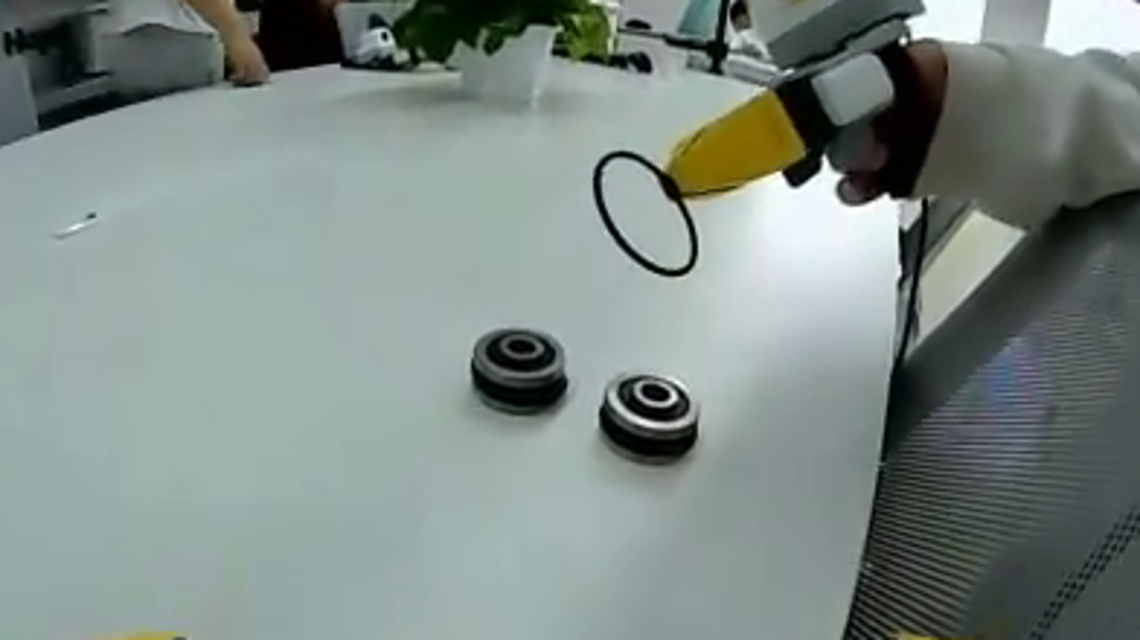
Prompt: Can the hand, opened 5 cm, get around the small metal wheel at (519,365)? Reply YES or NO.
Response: YES.

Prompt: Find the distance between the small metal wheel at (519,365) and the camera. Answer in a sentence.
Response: The distance from the camera to the small metal wheel at (519,365) is 263 mm.

